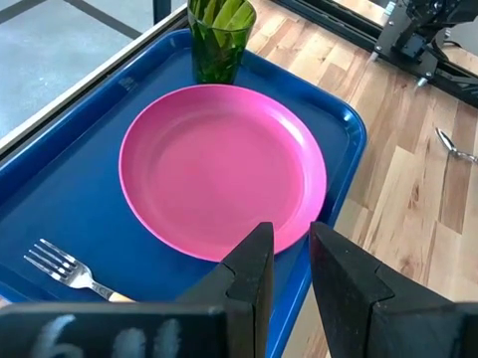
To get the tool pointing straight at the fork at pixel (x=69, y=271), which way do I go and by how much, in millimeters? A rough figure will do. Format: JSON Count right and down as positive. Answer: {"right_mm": -210, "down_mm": 142}
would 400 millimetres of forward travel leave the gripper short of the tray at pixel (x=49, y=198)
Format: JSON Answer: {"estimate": false}
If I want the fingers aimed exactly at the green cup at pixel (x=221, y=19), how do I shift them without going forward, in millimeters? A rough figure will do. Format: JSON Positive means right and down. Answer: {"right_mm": -73, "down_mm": -116}
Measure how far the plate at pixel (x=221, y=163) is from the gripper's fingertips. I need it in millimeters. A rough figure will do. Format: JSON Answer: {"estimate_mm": 325}
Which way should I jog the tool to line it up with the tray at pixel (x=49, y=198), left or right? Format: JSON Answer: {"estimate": "left"}
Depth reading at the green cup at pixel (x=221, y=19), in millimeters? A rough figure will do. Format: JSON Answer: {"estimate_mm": 452}
